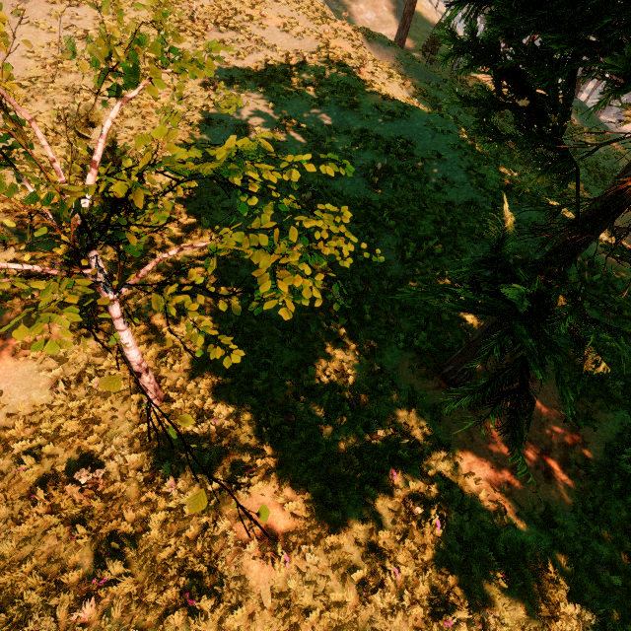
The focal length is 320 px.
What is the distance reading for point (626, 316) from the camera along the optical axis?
370 inches

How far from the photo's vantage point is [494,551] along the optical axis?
226 inches

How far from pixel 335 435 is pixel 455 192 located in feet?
33.4

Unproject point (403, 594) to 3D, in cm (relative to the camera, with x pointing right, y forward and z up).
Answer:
(148, 531, -469)

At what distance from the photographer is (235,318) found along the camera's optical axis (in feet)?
28.5

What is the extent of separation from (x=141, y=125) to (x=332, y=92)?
26.3 feet

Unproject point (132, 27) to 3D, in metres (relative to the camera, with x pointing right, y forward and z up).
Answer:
(-2.64, 4.55, 4.16)

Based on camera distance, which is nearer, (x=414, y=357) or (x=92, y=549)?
(x=92, y=549)

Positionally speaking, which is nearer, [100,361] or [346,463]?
[346,463]

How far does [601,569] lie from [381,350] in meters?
5.71

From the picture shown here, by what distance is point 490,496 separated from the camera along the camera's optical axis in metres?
6.32

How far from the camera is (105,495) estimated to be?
5.97 meters

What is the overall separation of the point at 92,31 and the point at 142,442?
18.0 m

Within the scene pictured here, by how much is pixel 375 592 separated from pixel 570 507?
4.35 metres

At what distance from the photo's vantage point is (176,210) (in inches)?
422

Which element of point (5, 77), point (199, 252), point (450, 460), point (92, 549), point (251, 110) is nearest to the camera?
point (5, 77)

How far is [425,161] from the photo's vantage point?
12.4m

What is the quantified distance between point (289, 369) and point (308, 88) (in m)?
13.0

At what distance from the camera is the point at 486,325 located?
666cm

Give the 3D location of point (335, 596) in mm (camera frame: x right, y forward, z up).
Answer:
(336, 5250, -4684)

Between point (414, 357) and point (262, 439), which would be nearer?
point (262, 439)

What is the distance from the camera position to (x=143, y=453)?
6.49 metres

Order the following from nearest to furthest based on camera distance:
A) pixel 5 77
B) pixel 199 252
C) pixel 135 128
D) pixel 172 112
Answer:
1. pixel 5 77
2. pixel 172 112
3. pixel 199 252
4. pixel 135 128
